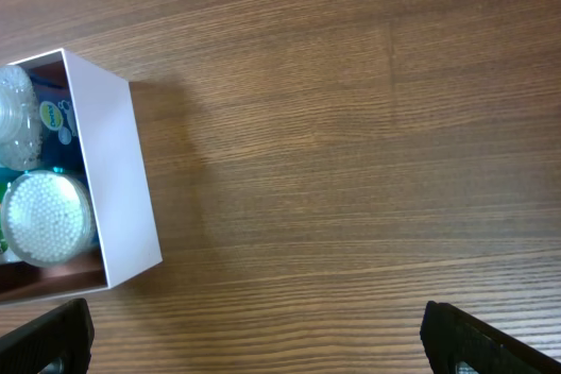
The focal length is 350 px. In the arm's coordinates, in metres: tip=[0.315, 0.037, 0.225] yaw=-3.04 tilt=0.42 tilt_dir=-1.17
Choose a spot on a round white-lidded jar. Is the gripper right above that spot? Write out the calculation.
Round white-lidded jar: at (48, 216)
Where the gripper would land: (298, 220)
Gap right in the image ≈ -0.204 m
Gap up in the image ≈ 0.007 m
Image right, in the arm's axes = (cos(yaw), sin(yaw)) = (cos(-3.04), sin(-3.04)) = (-0.995, -0.101)
Image up, in the arm's axes = (-sin(yaw), cos(yaw)) = (0.101, -0.995)
Move = gap right × image right + gap up × image up = -0.204 × (-0.995, -0.101) + 0.007 × (0.101, -0.995) = (0.204, 0.014) m
Target = tip + move = (0.315, 0.037) + (0.204, 0.014) = (0.519, 0.051) m
Length of the move = √(0.204² + 0.014²) = 0.204 m
Lined up (within 0.02 m)? 0.204 ≥ 0.02, so no
